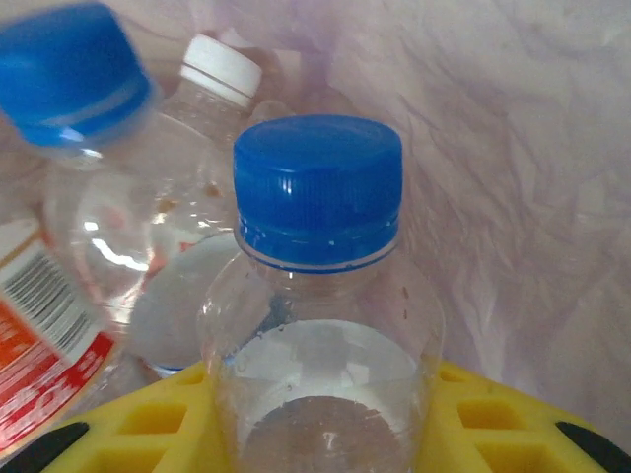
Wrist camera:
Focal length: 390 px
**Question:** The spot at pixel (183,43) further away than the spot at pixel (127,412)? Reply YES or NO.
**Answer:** YES

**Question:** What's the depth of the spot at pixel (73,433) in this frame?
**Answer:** about 6.1 centimeters

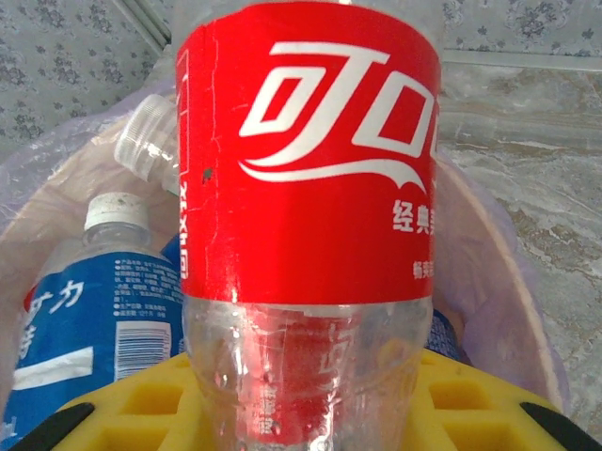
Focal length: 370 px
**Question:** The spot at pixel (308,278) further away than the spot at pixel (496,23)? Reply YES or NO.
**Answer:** NO

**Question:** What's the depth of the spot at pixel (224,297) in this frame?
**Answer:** about 6.1 centimeters

